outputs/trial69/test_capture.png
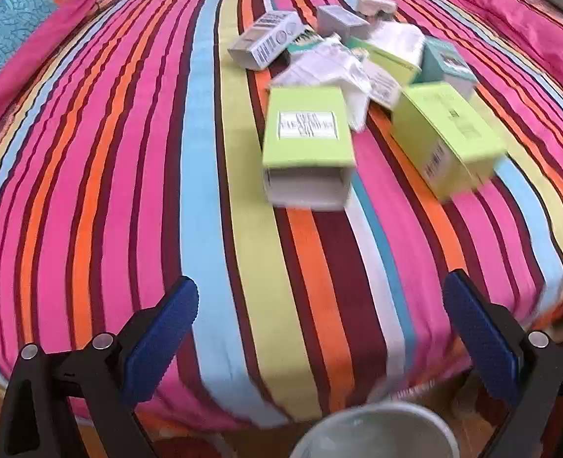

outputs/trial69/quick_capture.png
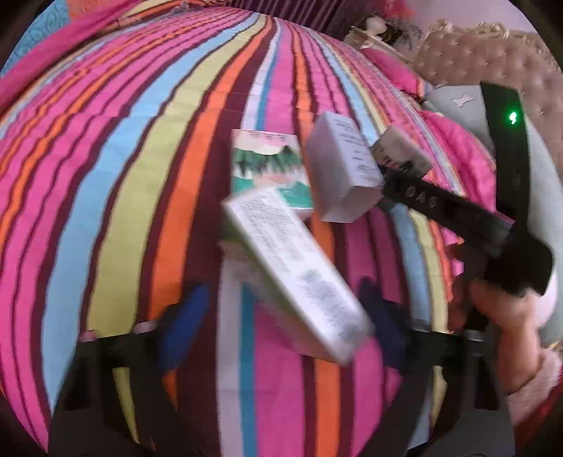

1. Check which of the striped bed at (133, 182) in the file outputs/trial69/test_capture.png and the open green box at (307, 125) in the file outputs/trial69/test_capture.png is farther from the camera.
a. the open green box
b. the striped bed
b
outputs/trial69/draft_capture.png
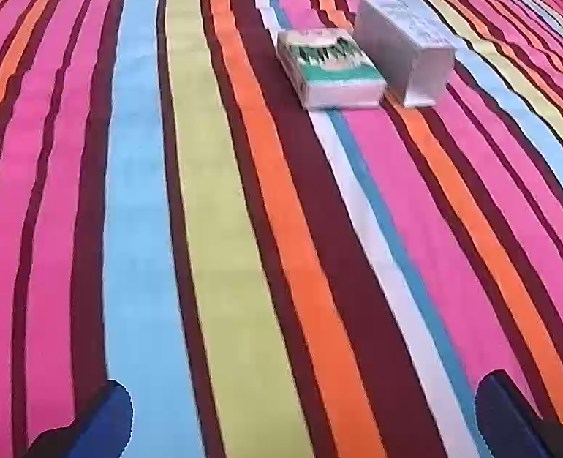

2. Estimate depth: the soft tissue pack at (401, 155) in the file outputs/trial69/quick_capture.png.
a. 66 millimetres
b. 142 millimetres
b
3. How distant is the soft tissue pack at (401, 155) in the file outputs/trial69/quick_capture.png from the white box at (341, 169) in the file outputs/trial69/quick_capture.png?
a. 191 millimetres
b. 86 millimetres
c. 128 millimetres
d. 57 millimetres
d
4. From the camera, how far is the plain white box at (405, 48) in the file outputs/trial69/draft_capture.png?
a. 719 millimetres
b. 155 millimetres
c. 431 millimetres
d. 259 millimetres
d
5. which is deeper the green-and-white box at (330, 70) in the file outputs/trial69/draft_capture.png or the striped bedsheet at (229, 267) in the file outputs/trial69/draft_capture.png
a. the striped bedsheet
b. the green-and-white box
b
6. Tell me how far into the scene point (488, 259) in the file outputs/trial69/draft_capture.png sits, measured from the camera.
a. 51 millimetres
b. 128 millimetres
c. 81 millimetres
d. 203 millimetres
d
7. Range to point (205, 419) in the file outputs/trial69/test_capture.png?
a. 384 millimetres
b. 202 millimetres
b
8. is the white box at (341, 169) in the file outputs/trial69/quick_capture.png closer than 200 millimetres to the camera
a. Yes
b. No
a
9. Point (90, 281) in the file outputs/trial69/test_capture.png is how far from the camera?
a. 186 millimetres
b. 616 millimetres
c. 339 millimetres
a
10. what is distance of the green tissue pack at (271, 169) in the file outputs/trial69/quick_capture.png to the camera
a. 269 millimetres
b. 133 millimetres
b
